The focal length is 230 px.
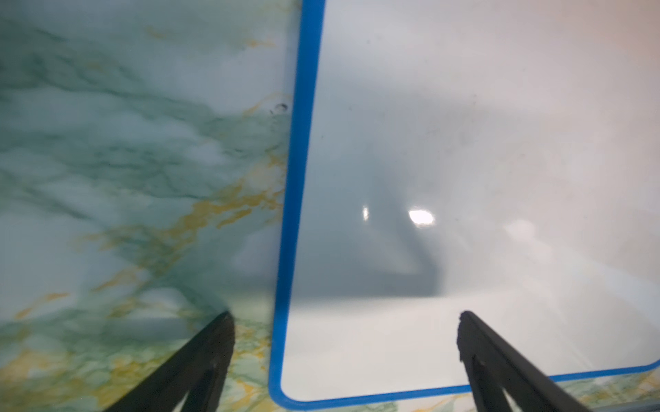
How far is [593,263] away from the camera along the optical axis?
124mm

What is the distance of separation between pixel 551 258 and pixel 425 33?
0.397ft

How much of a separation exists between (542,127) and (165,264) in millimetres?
146

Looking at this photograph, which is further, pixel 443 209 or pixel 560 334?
pixel 560 334

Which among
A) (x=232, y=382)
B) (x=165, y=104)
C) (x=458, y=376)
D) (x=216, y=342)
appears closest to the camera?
(x=165, y=104)

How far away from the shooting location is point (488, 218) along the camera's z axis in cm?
10.0

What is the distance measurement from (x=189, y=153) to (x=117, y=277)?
51 millimetres

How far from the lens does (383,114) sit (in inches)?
2.96

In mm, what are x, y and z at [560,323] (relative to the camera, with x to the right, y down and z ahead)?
(134, 75, 141)

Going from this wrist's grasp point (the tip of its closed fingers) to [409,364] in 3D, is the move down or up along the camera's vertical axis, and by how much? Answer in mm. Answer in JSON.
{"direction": "down", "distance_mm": 38}

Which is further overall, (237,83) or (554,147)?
(554,147)

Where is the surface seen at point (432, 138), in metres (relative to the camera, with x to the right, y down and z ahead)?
(0.032, -0.018, 0.081)

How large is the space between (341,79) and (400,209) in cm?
4.9

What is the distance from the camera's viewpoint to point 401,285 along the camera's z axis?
10.5 centimetres

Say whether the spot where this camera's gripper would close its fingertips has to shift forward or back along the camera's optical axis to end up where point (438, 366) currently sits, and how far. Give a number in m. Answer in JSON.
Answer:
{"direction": "forward", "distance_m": 0.038}

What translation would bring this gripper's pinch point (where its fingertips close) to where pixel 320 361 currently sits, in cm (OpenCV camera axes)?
(-1.0, 2.7, 1.9)

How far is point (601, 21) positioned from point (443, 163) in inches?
2.60

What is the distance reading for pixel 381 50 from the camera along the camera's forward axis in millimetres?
68

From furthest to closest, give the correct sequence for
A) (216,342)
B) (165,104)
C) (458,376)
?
(458,376) > (216,342) > (165,104)

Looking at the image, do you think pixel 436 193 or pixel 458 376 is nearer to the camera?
pixel 436 193

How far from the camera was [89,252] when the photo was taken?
0.246 feet

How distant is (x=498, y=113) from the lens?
82 millimetres

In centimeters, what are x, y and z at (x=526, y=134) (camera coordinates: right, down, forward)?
(7.0, -2.1, 8.7)

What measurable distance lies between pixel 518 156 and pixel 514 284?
0.220ft

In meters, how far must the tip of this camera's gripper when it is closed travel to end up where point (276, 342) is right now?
0.033

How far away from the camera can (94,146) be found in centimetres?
6.5

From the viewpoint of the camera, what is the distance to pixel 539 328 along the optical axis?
138 millimetres
